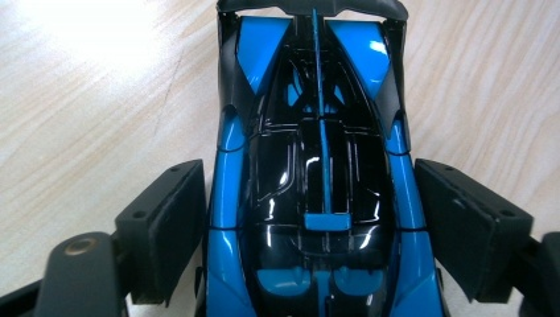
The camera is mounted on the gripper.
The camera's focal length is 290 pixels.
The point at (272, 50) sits 9 centimeters from the camera.
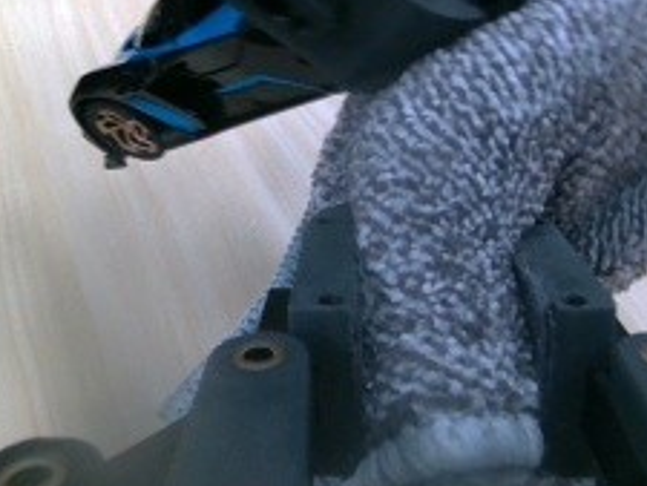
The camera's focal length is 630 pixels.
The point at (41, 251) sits 26 centimeters from the camera.
